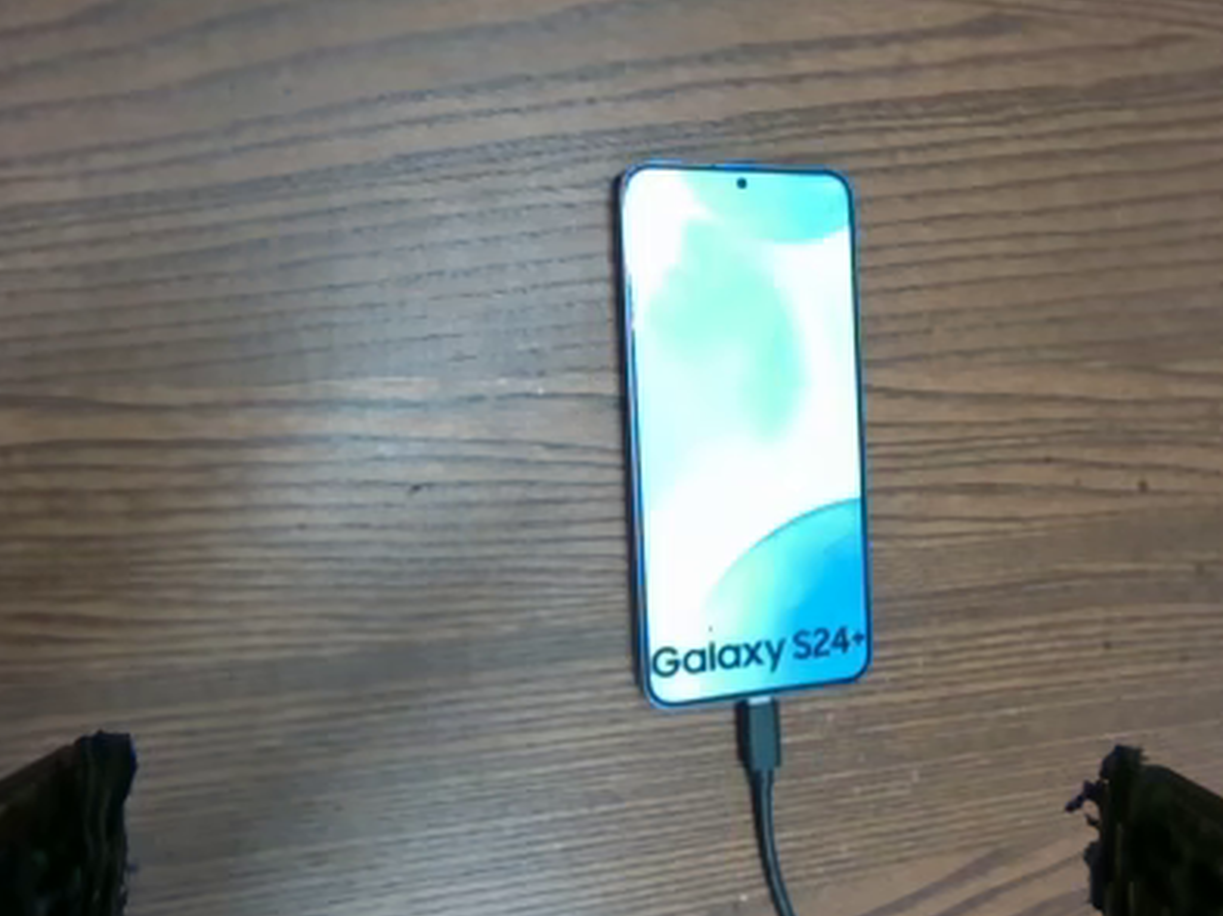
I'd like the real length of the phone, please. roughly 15.6 centimetres
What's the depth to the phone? roughly 29.6 centimetres
